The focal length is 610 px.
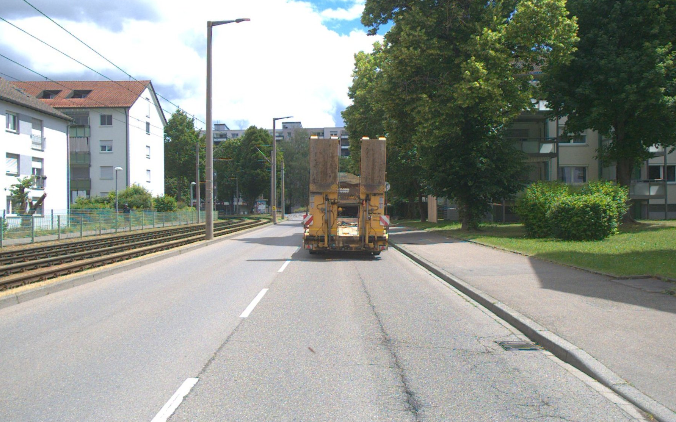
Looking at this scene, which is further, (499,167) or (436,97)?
(436,97)

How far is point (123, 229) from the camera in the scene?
36.9 metres

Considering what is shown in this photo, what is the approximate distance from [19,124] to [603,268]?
4168 cm

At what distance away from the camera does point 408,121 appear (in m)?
33.8

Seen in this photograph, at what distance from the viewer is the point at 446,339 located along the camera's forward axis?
728 centimetres

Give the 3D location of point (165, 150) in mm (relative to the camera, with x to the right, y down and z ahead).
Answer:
(-22372, -7446, 79670)

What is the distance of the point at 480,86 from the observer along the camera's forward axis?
25492 mm

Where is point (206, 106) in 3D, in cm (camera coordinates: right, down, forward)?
(-599, -455, 2802)

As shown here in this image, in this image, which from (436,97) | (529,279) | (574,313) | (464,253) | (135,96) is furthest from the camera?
(135,96)

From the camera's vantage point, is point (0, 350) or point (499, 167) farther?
point (499, 167)

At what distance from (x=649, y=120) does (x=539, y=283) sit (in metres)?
21.9

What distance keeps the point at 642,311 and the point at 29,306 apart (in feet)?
29.1

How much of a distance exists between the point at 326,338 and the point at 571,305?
3.89 meters

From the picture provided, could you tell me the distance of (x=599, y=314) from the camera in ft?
26.9

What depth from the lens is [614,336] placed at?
22.5 ft

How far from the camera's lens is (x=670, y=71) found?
27.4 meters

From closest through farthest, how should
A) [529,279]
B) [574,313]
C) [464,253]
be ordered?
[574,313] < [529,279] < [464,253]

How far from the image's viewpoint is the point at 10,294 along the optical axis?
419 inches

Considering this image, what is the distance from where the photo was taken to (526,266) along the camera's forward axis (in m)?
14.0

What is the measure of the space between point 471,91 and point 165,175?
58418 millimetres

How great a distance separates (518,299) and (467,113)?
21252 millimetres

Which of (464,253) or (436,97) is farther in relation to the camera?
(436,97)

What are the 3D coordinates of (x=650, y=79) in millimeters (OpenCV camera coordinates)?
(14156, -5696, 27481)
